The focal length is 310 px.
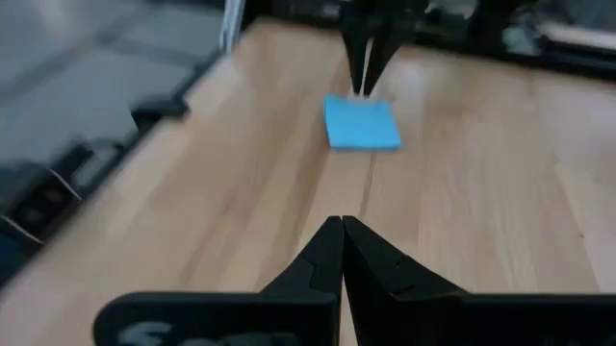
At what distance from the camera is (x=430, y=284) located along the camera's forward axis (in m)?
0.061

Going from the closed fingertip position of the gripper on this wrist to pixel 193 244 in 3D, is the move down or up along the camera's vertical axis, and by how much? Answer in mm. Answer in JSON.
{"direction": "down", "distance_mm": 37}

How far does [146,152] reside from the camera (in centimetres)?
31.0

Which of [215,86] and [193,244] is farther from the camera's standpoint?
[215,86]

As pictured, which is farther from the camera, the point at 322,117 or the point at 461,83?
the point at 461,83

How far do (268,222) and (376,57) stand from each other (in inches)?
8.21

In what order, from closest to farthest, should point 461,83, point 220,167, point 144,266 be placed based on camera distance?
point 144,266
point 220,167
point 461,83

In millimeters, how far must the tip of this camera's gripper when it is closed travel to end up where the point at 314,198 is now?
174

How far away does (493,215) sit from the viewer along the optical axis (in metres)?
0.279

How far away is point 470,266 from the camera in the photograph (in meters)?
0.245

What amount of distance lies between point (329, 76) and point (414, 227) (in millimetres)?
242

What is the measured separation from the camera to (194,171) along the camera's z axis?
0.972 ft

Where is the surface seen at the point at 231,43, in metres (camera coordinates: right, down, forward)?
(-0.114, -0.191, 0.454)

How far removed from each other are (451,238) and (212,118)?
0.890ft

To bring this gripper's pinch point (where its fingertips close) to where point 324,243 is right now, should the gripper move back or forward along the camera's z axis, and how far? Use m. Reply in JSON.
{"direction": "back", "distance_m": 0.028}

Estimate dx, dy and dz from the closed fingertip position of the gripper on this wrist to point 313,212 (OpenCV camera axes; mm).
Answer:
(-7, 15, 163)

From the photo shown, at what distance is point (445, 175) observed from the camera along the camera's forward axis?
0.310 meters

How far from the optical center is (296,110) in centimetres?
36.7

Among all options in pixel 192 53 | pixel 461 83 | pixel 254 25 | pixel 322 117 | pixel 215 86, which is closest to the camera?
pixel 322 117

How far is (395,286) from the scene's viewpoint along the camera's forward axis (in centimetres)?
6.0

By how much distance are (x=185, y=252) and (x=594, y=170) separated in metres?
0.409

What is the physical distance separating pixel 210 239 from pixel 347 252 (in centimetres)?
18.9

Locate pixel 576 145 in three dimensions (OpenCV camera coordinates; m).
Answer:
(0.302, -0.033, 0.350)

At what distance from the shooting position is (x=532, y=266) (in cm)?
24.7

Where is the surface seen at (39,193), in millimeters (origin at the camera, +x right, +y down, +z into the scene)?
(-192, 14, 220)

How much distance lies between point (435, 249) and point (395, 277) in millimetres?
212

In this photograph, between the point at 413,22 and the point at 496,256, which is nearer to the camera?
the point at 496,256
